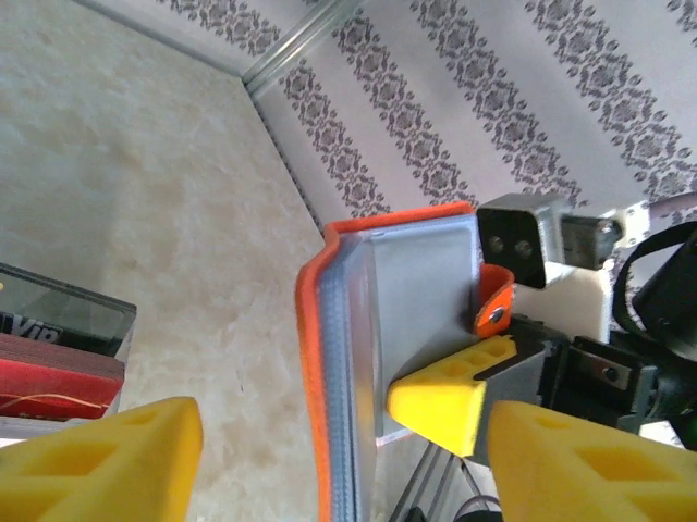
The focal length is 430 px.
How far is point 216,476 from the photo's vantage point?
34.5 centimetres

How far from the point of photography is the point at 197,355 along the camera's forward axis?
15.41 inches

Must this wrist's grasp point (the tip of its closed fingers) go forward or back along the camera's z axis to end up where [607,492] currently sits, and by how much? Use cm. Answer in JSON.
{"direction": "back", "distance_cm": 3.6}

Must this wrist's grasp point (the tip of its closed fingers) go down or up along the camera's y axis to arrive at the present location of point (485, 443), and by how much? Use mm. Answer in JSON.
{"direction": "down", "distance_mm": 40}

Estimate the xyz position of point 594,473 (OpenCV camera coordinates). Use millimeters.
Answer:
(37, 31, 62)

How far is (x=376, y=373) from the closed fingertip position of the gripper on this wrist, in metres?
0.084

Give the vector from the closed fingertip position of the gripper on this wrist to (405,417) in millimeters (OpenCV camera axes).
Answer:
(26, 30, 85)

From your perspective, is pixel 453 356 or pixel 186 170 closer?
pixel 453 356

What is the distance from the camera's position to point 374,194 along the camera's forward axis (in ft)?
2.522

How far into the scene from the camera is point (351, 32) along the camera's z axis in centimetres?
75.9

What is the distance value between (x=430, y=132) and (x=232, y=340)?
48.6cm

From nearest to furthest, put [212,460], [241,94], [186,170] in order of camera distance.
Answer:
[212,460], [186,170], [241,94]

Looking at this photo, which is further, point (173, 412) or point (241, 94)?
point (241, 94)

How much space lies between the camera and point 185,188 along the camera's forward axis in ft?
1.628

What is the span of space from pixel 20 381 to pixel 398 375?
19.2 cm

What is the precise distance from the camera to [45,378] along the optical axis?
0.224 metres

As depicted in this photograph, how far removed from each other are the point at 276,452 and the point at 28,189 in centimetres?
31.2

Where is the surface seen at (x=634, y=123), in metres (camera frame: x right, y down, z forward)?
(0.410, -0.198, 0.593)

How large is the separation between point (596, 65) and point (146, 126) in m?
0.614

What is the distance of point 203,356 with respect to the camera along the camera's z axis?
0.397 meters

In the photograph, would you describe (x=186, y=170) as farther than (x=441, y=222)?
Yes

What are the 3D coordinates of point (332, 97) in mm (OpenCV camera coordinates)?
(-16, -308, 785)

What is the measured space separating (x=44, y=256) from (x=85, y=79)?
0.234 metres

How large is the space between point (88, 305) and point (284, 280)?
0.330 m

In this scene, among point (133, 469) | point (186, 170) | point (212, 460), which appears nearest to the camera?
point (133, 469)

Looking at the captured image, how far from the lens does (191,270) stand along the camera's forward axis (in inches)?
17.23

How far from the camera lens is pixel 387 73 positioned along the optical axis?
73.9cm
